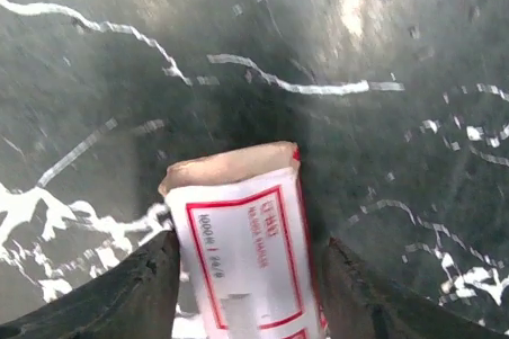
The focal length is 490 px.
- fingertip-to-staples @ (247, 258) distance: 0.021 m
